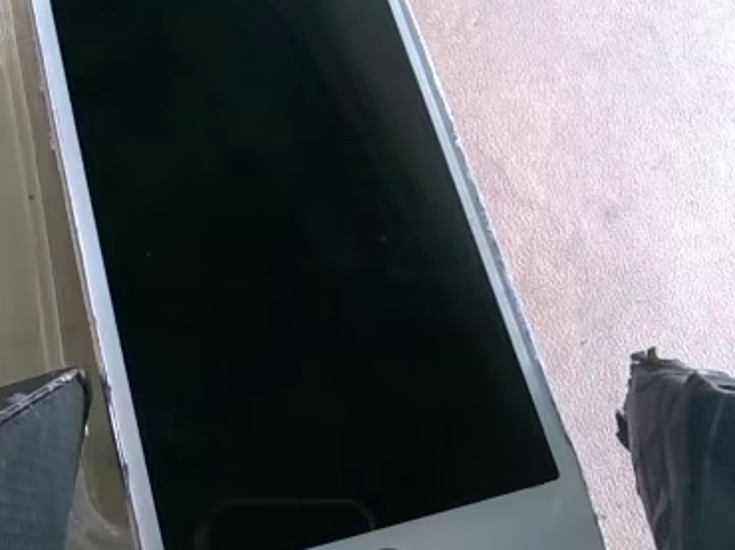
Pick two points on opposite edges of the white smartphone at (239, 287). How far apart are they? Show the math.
True size ≈ 5.6 cm
Endpoints: (93, 324), (486, 226)
Size in pixels = √((486 - 93)² + (324 - 226)²) = 405 px
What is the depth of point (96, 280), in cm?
10.5
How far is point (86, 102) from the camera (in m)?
0.113
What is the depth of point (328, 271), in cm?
10.8
